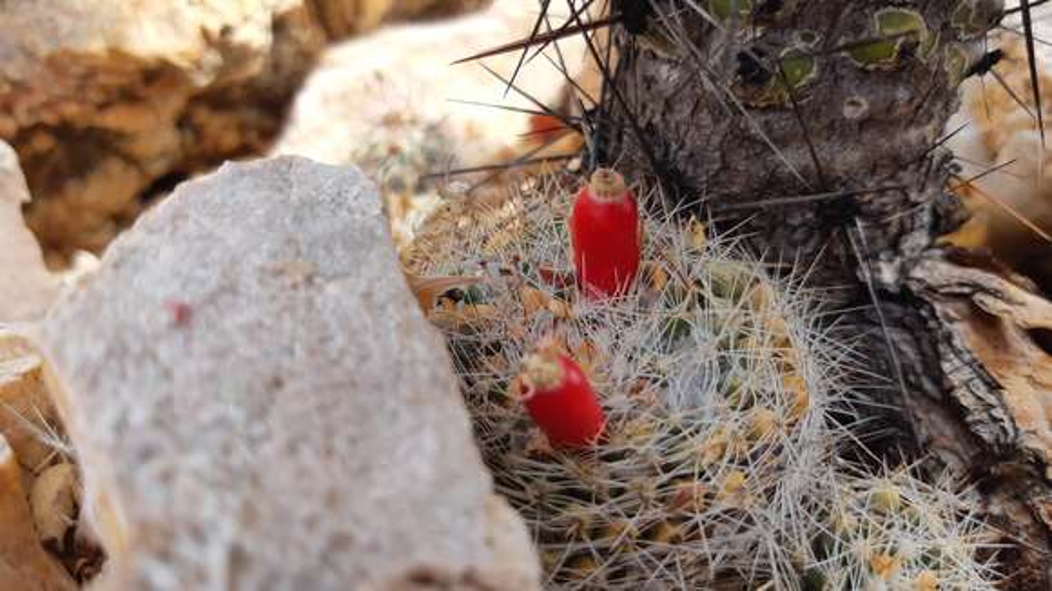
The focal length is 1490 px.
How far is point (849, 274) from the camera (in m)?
0.19
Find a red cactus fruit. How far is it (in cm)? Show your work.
Position in the image: (604, 236)
Edges: (604, 169), (606, 296)
Span in pixels = sqrt((606 - 604)^2 + (296 - 169)^2) = 127 px
True span ≈ 1.4 cm
Depth = focal length * true span / span in pixels = 1490 * 1.4 / 127 = 16.4 cm
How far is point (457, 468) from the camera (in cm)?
12.7
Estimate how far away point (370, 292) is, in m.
0.14
